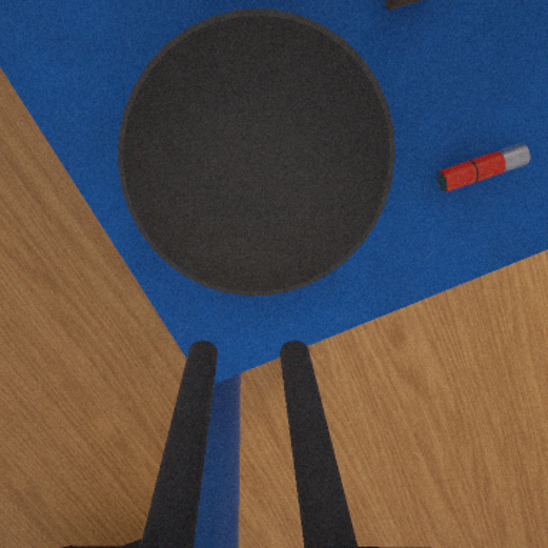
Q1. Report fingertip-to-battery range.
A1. The fingertips are 0.197 m from the battery.

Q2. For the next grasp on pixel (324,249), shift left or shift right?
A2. Easy: right.

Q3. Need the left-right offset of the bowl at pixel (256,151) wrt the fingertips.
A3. 0.005 m right, roughly.

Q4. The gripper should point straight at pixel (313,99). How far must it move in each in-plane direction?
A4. 0.037 m right and 0.085 m up, roughly.

